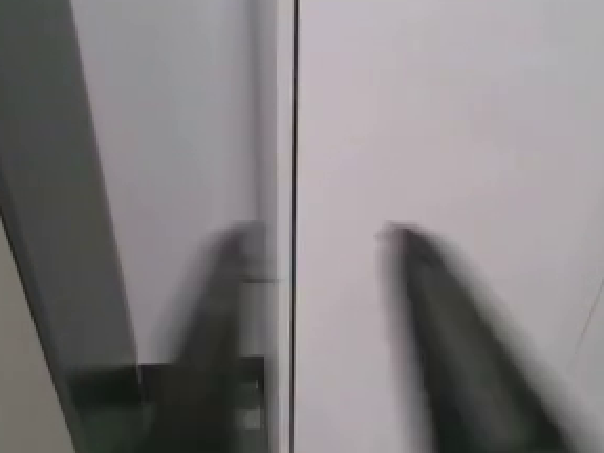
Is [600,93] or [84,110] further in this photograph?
[84,110]

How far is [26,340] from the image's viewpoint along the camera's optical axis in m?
0.492

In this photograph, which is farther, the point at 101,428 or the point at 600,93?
the point at 101,428

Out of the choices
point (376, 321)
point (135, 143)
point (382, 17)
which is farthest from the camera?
point (135, 143)

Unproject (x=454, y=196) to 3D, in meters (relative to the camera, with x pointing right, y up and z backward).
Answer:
(0.099, 0.019, -0.459)

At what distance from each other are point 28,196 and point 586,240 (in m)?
0.388

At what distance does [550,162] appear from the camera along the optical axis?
1.488 ft

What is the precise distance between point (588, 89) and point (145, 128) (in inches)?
16.94

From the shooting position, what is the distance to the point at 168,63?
66.1 centimetres

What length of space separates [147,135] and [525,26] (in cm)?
41.8

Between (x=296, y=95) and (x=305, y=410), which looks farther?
(x=305, y=410)

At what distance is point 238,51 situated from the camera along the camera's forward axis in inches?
25.82

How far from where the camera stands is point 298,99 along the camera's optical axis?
0.401 m

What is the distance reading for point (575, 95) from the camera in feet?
1.399

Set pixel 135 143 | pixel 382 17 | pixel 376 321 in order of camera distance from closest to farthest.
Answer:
pixel 382 17
pixel 376 321
pixel 135 143

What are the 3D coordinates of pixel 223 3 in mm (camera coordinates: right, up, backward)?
(-72, 200, -630)

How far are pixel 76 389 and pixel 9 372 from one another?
0.061 meters

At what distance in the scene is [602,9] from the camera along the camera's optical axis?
0.396 metres

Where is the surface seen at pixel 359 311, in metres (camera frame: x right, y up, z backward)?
(0.042, -0.064, -0.514)

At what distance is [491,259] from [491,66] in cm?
14.9

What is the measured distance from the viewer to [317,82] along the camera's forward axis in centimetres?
39.7

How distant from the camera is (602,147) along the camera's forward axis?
1.483 ft

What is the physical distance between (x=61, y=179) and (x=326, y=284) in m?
0.231
